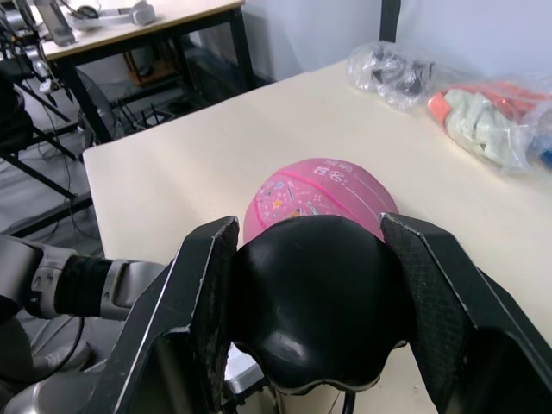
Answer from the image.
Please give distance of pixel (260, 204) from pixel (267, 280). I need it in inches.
10.3 in

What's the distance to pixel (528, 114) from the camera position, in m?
0.543 m

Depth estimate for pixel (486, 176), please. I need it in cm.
54.4 cm

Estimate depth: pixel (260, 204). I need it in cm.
33.8 cm

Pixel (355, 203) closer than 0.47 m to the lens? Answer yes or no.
yes

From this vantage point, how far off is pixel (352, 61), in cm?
80.2 cm

